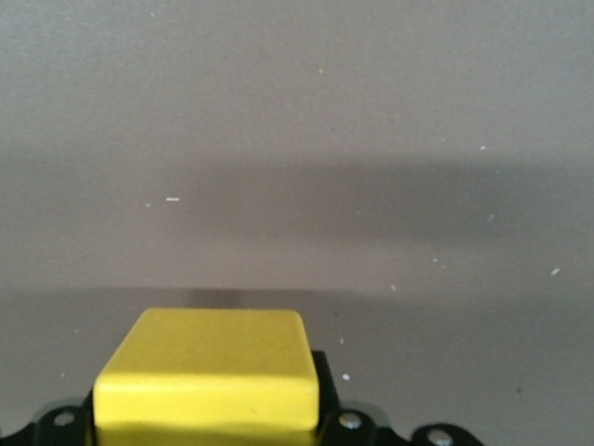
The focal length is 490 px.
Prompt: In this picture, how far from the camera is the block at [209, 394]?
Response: ~11.2 centimeters

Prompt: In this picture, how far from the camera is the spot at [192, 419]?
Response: ~11.3 centimeters

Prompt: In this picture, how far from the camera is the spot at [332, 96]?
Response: ~17.7 centimeters

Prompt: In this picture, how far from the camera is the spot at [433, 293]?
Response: ~20.0 centimeters

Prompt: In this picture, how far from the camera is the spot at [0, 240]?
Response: ~17.8 centimeters

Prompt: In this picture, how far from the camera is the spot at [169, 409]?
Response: ~11.2 centimeters

